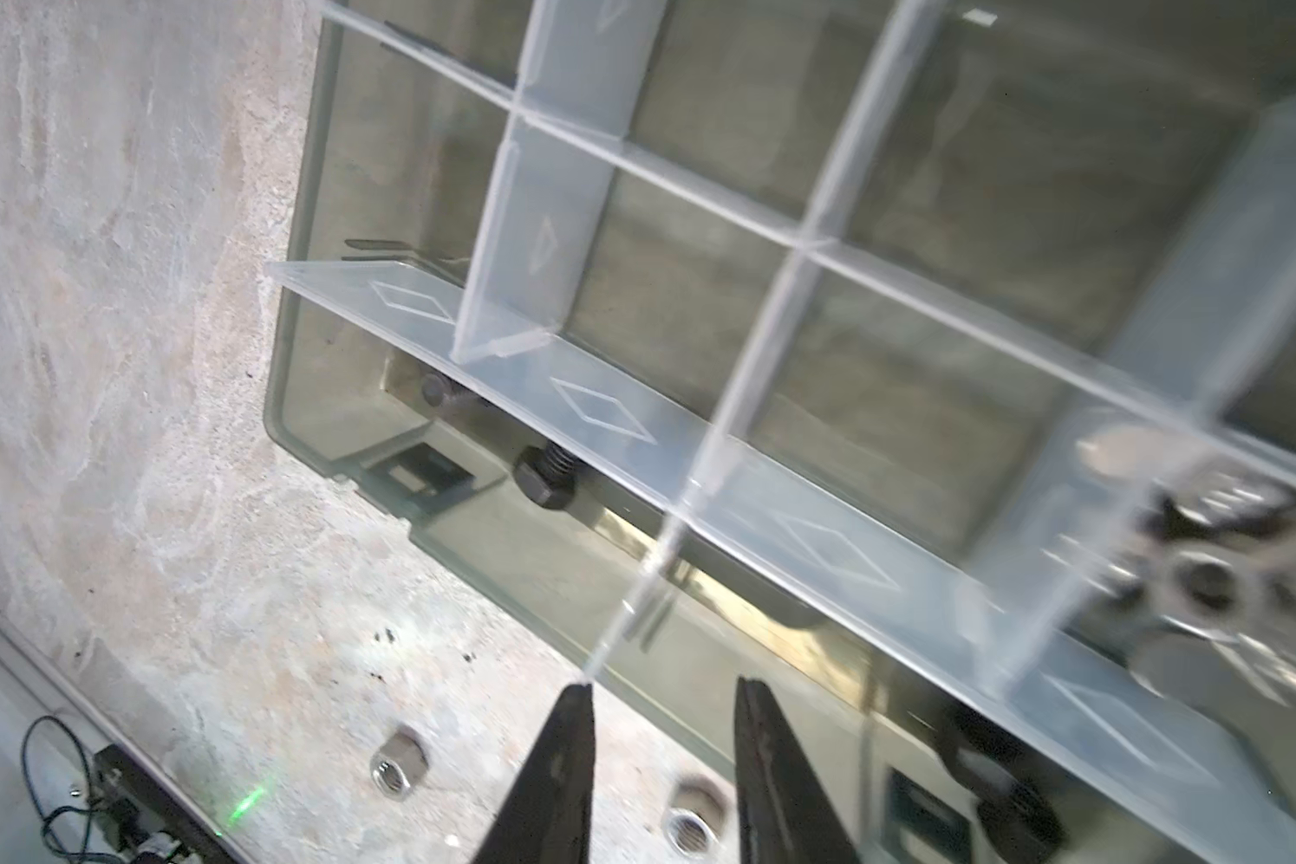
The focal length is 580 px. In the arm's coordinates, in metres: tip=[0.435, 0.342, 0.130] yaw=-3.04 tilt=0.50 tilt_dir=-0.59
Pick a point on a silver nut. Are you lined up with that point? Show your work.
Silver nut: pixel (400, 761)
Where the gripper would land: (778, 504)
Gap right in the image ~ -0.180 m
Gap up in the image ~ -0.146 m
Image right, in the arm's axes = (cos(yaw), sin(yaw)) = (cos(-3.04), sin(-3.04)) = (-0.995, -0.101)
Image up, in the arm's axes = (-sin(yaw), cos(yaw)) = (0.101, -0.995)
Move = gap right * image right + gap up * image up = -0.180 * (-0.995, -0.101) + (-0.146) * (0.101, -0.995) = (0.164, 0.163) m
New position = tip + move = (0.435, 0.342) + (0.164, 0.163) = (0.599, 0.505) m
Distance to move = sqrt(0.164**2 + 0.163**2) = 0.231 m
Lined up (within 0.02 m)? 0.231 >= 0.02, so no
